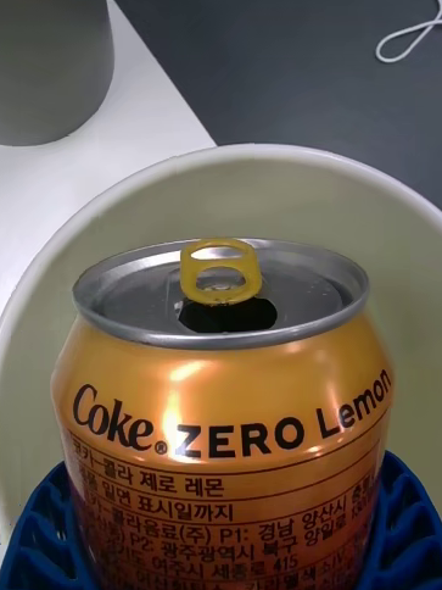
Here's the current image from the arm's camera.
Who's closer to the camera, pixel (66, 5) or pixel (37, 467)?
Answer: Closer: pixel (37, 467)
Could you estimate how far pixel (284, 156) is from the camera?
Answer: Pixel (284, 156) sits about 0.176 meters away.
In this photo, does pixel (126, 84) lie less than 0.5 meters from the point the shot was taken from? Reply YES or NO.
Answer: YES
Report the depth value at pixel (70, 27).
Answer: Approximately 0.293 meters.
